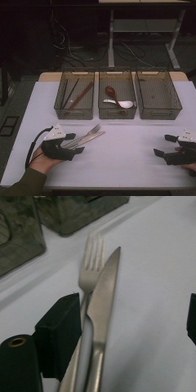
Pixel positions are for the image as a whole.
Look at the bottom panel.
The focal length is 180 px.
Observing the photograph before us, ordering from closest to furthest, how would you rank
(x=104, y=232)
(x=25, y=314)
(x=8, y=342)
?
(x=8, y=342) → (x=25, y=314) → (x=104, y=232)

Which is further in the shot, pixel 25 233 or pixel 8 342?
pixel 25 233

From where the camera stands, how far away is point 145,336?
14.8 centimetres

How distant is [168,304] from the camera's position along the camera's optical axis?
0.552 feet

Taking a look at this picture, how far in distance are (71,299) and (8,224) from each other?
0.109 meters

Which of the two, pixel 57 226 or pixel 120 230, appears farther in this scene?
pixel 120 230

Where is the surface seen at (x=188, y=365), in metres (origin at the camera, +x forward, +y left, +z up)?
(0.133, -0.072, -0.057)

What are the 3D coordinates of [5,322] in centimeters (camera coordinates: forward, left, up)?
(15.6, 7.6, -2.4)

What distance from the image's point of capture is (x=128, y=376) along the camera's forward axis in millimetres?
128

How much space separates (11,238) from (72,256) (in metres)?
0.062

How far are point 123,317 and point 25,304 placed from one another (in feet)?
0.290

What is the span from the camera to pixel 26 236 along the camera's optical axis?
0.180 metres

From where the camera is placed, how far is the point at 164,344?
0.144 m

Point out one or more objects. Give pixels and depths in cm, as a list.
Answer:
- fork [91,265]: 19.4 cm

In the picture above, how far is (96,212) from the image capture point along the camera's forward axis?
244mm

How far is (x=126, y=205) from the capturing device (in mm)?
287

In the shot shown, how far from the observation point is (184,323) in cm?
15.5

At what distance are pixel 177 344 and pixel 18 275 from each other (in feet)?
0.540
